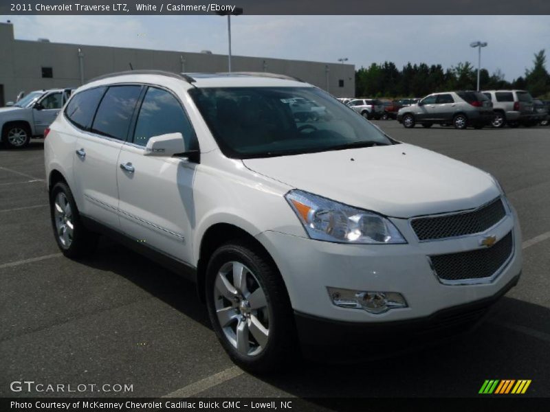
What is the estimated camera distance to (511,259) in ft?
11.1

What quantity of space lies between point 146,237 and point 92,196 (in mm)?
1071

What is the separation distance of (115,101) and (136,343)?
229cm

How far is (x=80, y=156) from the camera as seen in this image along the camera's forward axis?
5.22 m

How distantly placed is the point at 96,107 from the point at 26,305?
1.96 m

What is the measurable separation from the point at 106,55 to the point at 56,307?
47778 mm

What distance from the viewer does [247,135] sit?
154 inches

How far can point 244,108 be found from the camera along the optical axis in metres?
4.16

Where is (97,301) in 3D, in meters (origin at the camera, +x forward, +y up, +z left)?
(4.62, -0.78, 1.45)

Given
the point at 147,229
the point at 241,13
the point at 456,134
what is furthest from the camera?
the point at 241,13

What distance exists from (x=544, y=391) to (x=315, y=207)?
5.36ft

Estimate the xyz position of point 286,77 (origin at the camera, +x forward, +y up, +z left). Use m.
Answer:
(5.11, 1.17, -0.10)

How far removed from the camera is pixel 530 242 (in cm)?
607

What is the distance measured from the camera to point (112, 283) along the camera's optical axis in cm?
505

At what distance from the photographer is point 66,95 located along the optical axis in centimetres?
1898

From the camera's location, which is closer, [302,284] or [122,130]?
[302,284]

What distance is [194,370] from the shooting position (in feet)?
11.3

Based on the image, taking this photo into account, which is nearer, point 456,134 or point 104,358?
point 104,358

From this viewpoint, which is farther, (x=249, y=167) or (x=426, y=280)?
(x=249, y=167)

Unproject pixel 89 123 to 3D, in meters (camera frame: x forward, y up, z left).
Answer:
(5.38, 0.78, 1.77)

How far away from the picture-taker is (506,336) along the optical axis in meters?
3.78

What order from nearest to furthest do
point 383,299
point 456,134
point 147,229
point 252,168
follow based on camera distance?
point 383,299
point 252,168
point 147,229
point 456,134

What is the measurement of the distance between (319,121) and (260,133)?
2.04 ft
